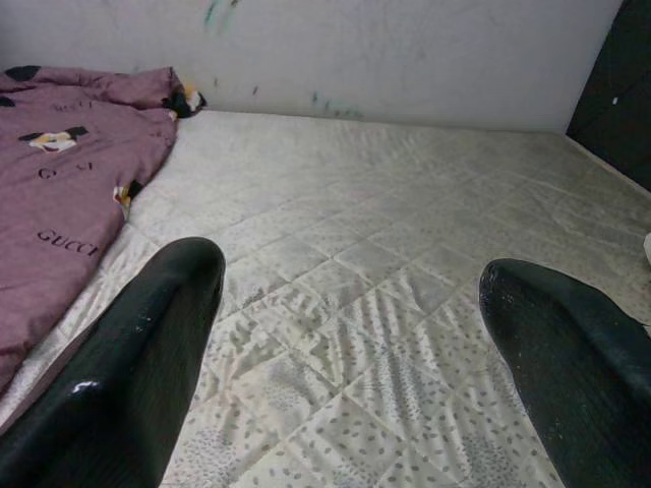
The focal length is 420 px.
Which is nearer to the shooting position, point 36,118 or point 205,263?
point 205,263

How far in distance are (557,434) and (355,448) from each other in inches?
16.02

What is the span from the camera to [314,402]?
478 millimetres

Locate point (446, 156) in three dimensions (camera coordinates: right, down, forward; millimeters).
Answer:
(322, -237, 1117)

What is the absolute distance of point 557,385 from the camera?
7.3 cm

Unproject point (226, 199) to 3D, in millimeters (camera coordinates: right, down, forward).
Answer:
(-203, -87, 830)

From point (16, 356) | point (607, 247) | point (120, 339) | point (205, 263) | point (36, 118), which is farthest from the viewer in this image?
point (36, 118)

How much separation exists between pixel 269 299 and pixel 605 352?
1.855 feet

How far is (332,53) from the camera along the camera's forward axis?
3.914 feet

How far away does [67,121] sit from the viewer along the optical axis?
3.241 feet

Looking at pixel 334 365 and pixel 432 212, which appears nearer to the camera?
pixel 334 365

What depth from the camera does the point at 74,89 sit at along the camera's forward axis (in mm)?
1111

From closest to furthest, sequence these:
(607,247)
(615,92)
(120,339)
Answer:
(120,339)
(607,247)
(615,92)

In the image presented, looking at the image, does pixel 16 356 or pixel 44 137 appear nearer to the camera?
pixel 16 356

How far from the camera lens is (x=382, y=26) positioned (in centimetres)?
116.0

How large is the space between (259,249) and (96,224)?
27.3 cm

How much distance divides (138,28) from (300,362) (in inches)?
42.43

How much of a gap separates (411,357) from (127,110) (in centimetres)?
94.9

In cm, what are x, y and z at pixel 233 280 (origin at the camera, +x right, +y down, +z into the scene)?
(-14.5, 5.7, 63.6)

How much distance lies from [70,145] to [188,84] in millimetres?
434

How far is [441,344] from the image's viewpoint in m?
0.566

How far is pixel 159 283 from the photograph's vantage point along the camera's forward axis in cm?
7.5

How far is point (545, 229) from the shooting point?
84.7cm
